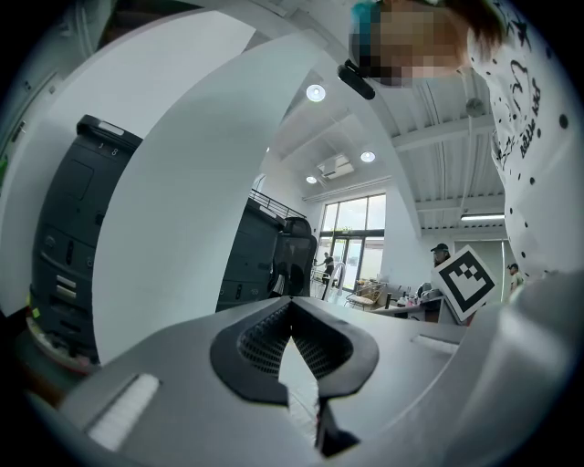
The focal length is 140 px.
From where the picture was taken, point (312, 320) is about 7 centimetres away.
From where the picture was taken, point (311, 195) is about 745 centimetres away.
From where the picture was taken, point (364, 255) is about 496 centimetres away.
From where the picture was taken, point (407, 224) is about 382 centimetres away.
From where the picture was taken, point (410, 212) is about 247 centimetres away.
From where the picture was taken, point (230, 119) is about 21 centimetres away.
